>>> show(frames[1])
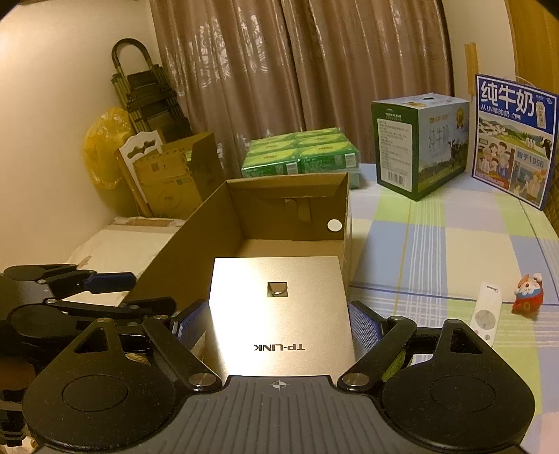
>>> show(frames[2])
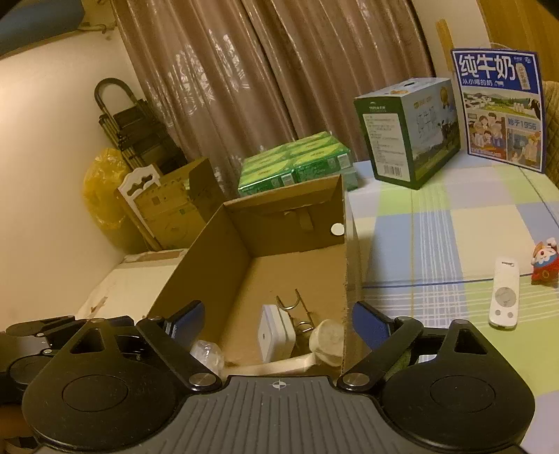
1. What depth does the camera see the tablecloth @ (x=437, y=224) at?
39.4 centimetres
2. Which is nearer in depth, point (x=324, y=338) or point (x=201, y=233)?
point (x=324, y=338)
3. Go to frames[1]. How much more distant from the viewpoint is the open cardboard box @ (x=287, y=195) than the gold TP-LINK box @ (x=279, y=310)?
28.4 centimetres
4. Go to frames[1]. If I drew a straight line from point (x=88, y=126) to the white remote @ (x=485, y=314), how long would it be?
191.0 centimetres
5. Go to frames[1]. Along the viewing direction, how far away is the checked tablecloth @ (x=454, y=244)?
38.3 centimetres
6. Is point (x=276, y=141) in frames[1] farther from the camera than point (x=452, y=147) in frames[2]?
yep
